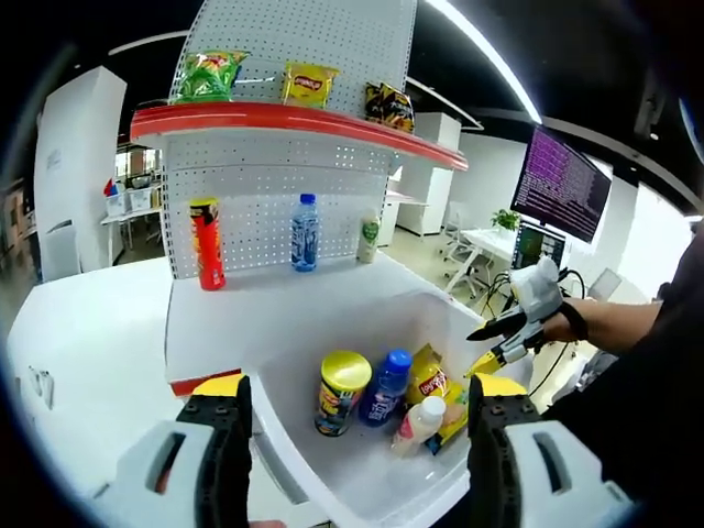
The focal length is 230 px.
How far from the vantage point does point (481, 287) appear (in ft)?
9.02

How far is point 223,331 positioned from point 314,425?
9.91 inches

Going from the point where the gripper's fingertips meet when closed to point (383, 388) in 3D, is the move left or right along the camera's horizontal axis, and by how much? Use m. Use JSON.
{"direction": "right", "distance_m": 0.041}

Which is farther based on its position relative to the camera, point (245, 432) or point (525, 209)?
point (525, 209)

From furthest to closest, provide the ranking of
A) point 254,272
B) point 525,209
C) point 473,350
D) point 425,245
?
point 425,245
point 525,209
point 254,272
point 473,350

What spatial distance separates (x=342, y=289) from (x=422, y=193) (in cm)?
417.9

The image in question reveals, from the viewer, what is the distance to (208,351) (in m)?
0.32

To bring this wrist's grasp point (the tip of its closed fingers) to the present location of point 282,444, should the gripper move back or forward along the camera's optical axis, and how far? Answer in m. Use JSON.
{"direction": "forward", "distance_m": 0.044}

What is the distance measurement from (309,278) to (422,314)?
11.85 inches

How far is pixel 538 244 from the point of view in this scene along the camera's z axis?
0.80m

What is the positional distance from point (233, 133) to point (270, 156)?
129 millimetres

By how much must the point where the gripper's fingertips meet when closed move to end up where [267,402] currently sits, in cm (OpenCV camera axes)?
(-9.8, 9.8, 8.6)

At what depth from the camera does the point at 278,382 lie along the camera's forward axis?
0.998 feet

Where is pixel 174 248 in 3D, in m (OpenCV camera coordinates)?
(-0.484, -0.050, 0.464)

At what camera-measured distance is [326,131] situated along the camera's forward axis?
0.965 ft

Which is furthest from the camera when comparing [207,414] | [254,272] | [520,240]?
[520,240]

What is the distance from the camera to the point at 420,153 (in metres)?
0.41

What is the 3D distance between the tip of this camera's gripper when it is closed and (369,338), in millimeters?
309

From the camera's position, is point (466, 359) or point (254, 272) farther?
point (254, 272)

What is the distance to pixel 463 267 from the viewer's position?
233.1cm

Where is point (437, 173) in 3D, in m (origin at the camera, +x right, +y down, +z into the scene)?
(1.519, -1.829, 4.080)

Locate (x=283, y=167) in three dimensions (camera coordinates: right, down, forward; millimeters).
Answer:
(-202, -265, 554)

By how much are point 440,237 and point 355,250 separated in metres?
4.41

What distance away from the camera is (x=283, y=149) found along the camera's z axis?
53.0 cm

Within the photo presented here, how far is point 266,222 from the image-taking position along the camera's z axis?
593mm

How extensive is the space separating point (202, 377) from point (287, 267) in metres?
0.41
